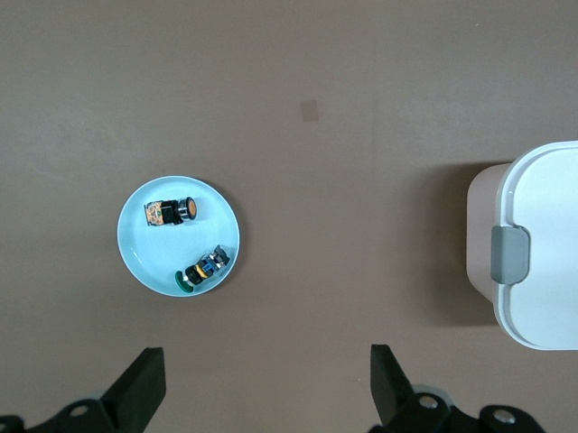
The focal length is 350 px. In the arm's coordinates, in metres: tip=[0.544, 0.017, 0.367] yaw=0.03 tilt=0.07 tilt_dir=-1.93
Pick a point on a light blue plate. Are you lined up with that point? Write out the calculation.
Light blue plate: pixel (153, 252)
Where the gripper would land: (291, 223)
Gap right in the image ≈ -0.215 m
Gap up in the image ≈ -0.041 m
Image right, in the arm's axes = (cos(yaw), sin(yaw)) = (cos(0.03), sin(0.03)) = (1.000, 0.030)
Image up, in the arm's axes = (-sin(yaw), cos(yaw)) = (-0.030, 1.000)
Move = gap right * image right + gap up * image up = -0.215 * (1.000, 0.030) + (-0.041) * (-0.030, 1.000) = (-0.214, -0.047) m
New position = tip + move = (0.544, 0.017) + (-0.214, -0.047) = (0.330, -0.030) m
Distance to move = sqrt((-0.214)^2 + (-0.047)^2) = 0.219 m
Lined up (within 0.02 m)? 0.219 >= 0.02, so no
